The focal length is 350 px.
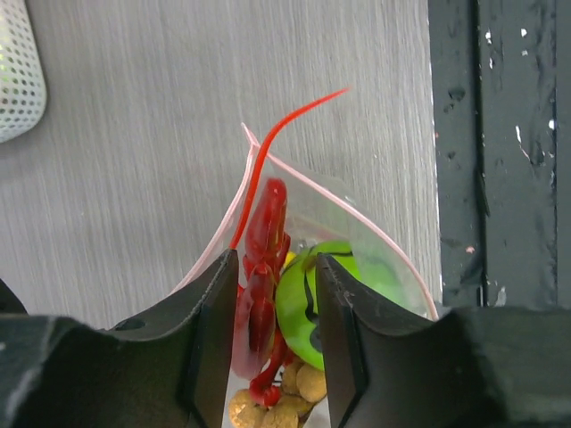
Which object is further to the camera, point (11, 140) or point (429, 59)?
point (11, 140)

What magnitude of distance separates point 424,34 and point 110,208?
1.346 feet

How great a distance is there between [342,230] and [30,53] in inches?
16.84

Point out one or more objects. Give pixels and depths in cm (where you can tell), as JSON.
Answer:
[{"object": "green fruit", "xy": [299, 293]}, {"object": "black strip", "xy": [499, 152], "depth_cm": 32.9}, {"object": "red chilli", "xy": [264, 231]}, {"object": "zipper", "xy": [254, 175]}]

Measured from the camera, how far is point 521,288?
33.8 centimetres

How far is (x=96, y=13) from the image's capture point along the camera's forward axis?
0.414m

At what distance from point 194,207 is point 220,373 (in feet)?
1.085

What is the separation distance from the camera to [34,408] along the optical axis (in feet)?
0.103

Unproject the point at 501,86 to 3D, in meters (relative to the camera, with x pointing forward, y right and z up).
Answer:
(0.322, 0.200, 0.120)

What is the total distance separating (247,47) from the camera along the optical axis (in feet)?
1.231

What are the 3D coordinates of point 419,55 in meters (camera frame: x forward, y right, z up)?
(0.336, 0.129, 0.155)

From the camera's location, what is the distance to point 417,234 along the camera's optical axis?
35.9cm

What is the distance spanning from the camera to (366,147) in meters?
0.359

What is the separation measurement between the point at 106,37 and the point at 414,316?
47.8cm

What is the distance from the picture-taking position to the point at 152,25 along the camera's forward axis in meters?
0.399

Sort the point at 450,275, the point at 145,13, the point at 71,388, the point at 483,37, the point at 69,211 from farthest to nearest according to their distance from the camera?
the point at 69,211 → the point at 145,13 → the point at 450,275 → the point at 483,37 → the point at 71,388

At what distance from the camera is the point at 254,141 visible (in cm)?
38.1

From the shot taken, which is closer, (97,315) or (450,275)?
(450,275)
